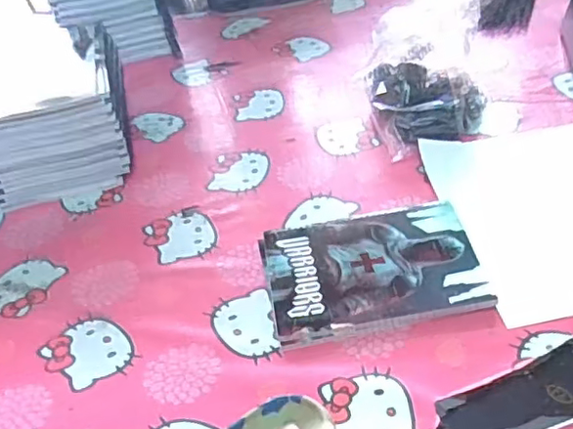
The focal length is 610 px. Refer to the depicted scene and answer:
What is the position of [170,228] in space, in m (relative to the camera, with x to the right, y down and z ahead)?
(-0.128, 0.018, 0.686)

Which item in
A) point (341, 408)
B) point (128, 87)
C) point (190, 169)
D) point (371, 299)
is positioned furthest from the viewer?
point (128, 87)

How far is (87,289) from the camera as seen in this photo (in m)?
0.625

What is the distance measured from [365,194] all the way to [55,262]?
1.132 ft

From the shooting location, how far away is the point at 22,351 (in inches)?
22.35

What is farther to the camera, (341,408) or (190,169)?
(190,169)

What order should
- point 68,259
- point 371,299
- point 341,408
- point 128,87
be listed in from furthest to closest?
point 128,87 → point 68,259 → point 371,299 → point 341,408

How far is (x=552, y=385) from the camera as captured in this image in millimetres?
473

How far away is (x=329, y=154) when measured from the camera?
75.6 cm

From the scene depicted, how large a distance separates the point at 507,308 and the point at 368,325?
0.409 ft

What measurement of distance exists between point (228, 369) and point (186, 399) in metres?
0.044

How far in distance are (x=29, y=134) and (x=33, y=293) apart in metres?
0.188

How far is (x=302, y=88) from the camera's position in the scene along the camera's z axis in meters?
0.901

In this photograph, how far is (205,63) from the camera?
0.989 m

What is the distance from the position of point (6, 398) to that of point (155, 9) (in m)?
0.645

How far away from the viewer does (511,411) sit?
45.7 centimetres

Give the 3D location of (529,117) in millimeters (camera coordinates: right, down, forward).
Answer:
(304, -117, 783)

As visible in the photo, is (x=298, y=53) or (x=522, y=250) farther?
(x=298, y=53)

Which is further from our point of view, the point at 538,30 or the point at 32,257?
the point at 538,30

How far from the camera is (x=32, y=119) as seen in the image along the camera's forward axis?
27.74 inches

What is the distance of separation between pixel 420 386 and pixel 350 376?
59mm

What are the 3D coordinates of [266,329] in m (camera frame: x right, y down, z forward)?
(-0.018, 0.107, 0.552)

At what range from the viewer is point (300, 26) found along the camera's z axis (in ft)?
3.531
